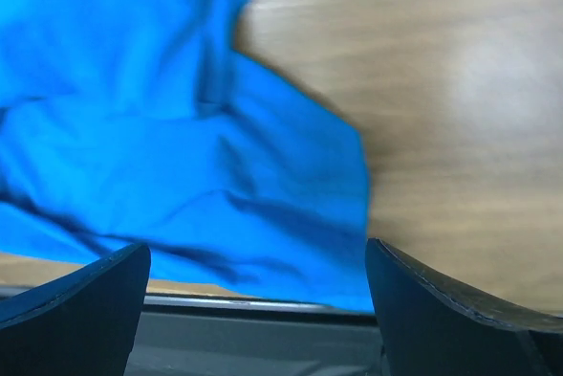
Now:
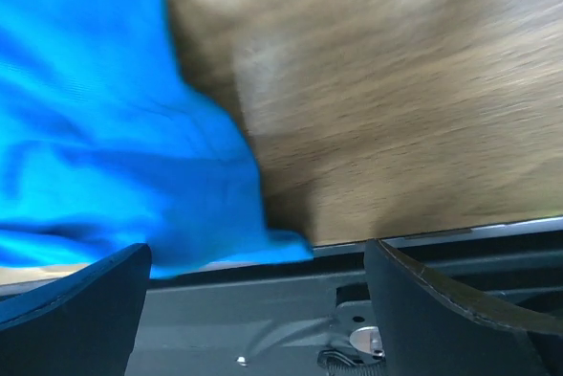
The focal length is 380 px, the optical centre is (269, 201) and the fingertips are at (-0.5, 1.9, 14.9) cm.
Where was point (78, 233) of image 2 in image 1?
[209, 260]
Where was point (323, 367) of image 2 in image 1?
out of view
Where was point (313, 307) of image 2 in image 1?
[358, 355]
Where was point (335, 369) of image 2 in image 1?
out of view
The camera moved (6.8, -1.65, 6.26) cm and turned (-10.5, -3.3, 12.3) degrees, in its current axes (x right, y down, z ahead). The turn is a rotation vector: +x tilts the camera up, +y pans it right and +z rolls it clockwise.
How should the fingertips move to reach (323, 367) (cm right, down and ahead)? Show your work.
In image 1: out of view, so can't triangulate
Estimated depth ≈ 23.8 cm
Right of the camera = (x - centre x) · depth / focal length = (323 - 269) · 23.8 / 380 = 3.4 cm
Down from the camera = (y - centre y) · depth / focal length = (367 - 201) · 23.8 / 380 = 10.4 cm
From the fingertips = (right, down, depth) - fingertips = (3.4, 10.4, 23.8) - (-0.5, 1.9, 14.9) = (3.9, 8.5, 8.9) cm
Between the fingers? no
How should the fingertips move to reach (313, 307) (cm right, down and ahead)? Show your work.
In image 1: (358, 355)
Lens distortion: small
Corrected for the turn = (358, 355) rotated by (10.5, 3.3, -12.3) degrees = (399, 258)
Shift in x = 399 - 313 = 86 px
Pixels from centre = 399 - 269 = 130 px
Depth = (focal length · move right - pixels from centre · move ahead) / shift = (380 · 6.8 - 130 · 6.26) / 86 = (2584 - 813.8) / 86 = 1770.2 / 86 = 20.6 cm
Right of the camera = (x - centre x) · depth / focal length = (313 - 269) · 20.6 / 380 = 2.4 cm
Down from the camera = (y - centre y) · depth / focal length = (307 - 201) · 20.6 / 380 = 5.7 cm
From the fingertips = (right, down, depth) - fingertips = (2.4, 5.7, 20.6) - (-0.5, 1.9, 14.9) = (2.9, 3.8, 5.7) cm
Between the fingers? no
